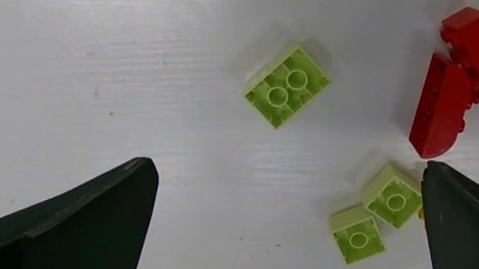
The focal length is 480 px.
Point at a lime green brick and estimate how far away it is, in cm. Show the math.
Pixel: (296, 80)
Edges: (260, 111), (315, 62)
Apparent span = √((315 − 260)² + (111 − 62)²) = 74 px
True span ≈ 4.6 cm
Distance from the camera = focal length × true span ÷ apparent span = 480 × 4.6 ÷ 74 = 29.8 cm
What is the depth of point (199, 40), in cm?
30.0
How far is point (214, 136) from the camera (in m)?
0.323
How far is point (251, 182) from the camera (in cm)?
33.6
